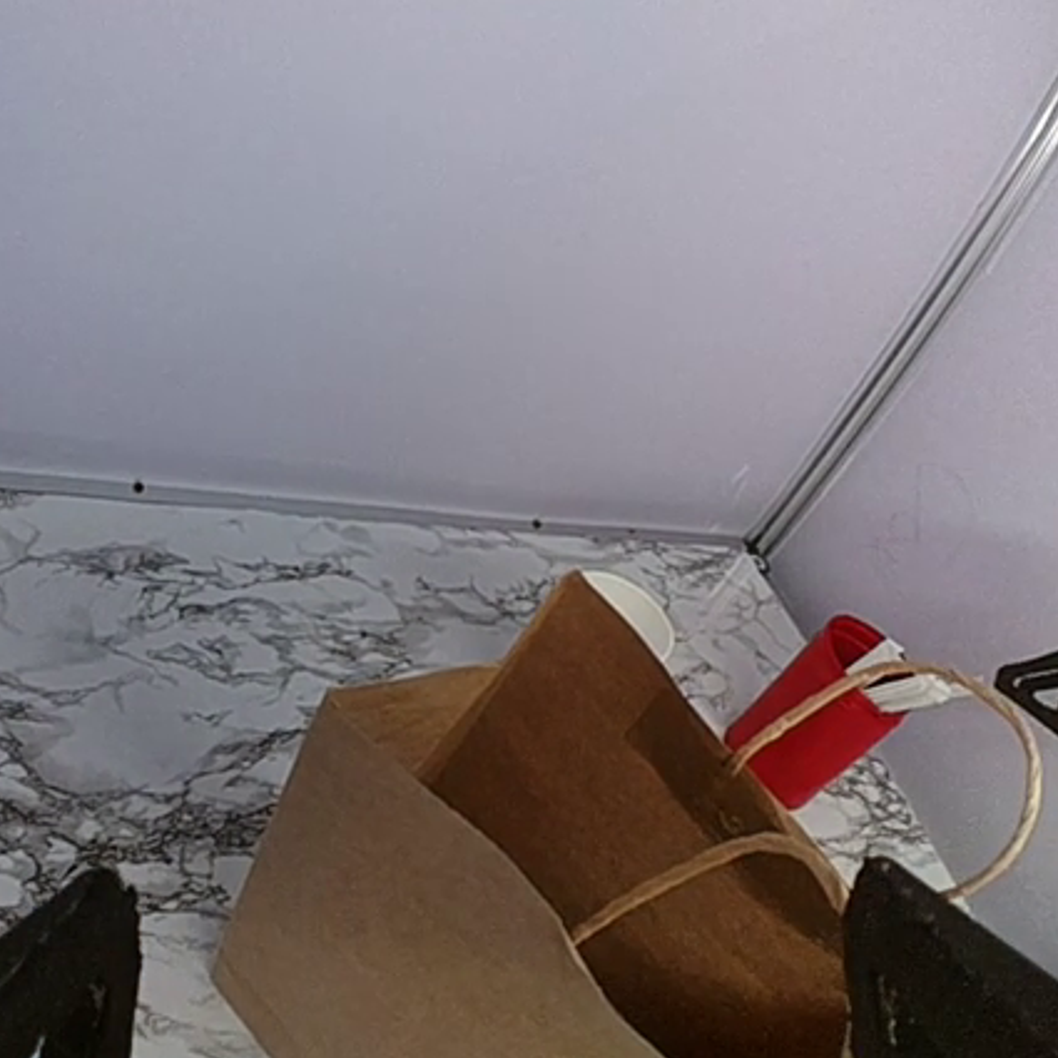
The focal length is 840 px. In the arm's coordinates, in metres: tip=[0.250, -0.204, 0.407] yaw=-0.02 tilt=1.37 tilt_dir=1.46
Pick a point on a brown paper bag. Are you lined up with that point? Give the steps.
Brown paper bag: pixel (392, 939)
Going straight down, the gripper lands: below the image
Offset right in the image ≈ 0.038 m
Offset up in the image ≈ 0.063 m
Image right, in the arm's axes = (cos(yaw), sin(yaw)) = (cos(-0.02), sin(-0.02)) = (1.000, -0.020)
Image up, in the arm's axes = (-sin(yaw), cos(yaw)) = (0.020, 1.000)
Move = offset right × image right + offset up × image up = 0.038 × (1.000, -0.020) + 0.063 × (0.020, 1.000) = (0.039, 0.062) m
New position = tip + move = (0.250, -0.204) + (0.039, 0.062) = (0.289, -0.142) m
Length of the move = √(0.039² + 0.062²) = 0.073 m
Lined up (within 0.02 m)? 0.073 ≥ 0.02, so no
